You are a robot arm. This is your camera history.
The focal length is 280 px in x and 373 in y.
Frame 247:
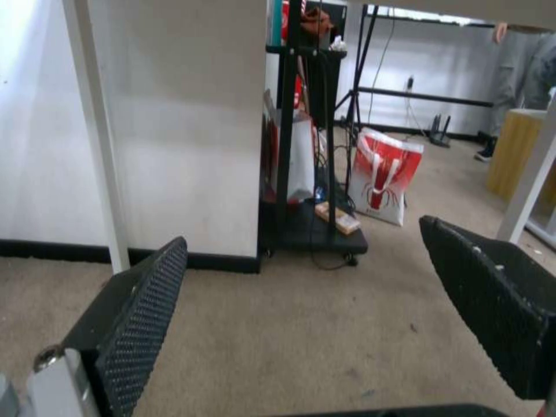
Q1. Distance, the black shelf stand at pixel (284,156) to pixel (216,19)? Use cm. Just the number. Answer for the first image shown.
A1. 38.6

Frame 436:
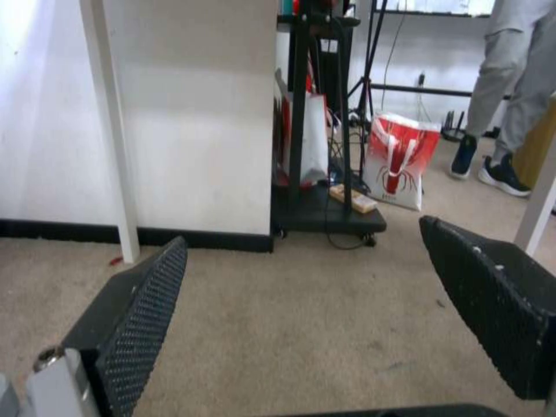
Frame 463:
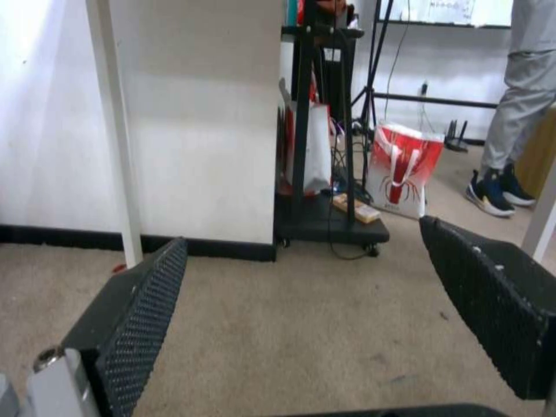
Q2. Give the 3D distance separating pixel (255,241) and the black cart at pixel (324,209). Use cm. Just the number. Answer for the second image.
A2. 28.8

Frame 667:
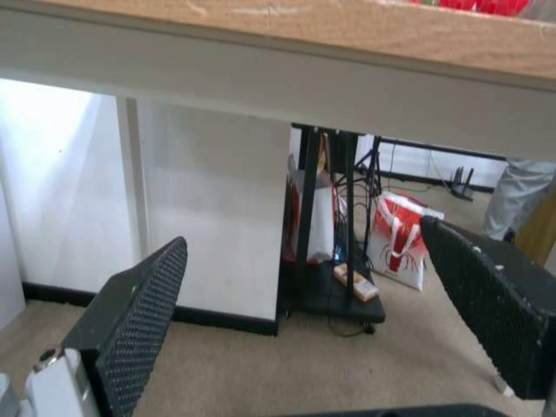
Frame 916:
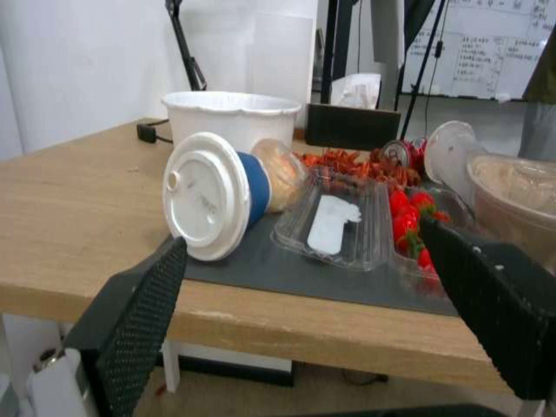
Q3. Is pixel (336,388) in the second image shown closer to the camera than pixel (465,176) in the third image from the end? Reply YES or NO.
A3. YES

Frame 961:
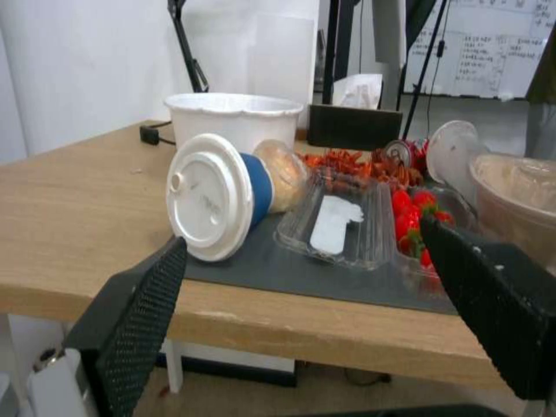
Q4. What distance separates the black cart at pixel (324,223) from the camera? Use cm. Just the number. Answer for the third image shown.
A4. 102.2

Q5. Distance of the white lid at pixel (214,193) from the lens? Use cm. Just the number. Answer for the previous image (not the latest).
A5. 23.7

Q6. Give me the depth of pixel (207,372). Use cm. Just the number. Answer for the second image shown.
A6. 58.9

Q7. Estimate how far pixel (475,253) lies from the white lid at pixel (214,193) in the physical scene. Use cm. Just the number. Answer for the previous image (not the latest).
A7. 19.0

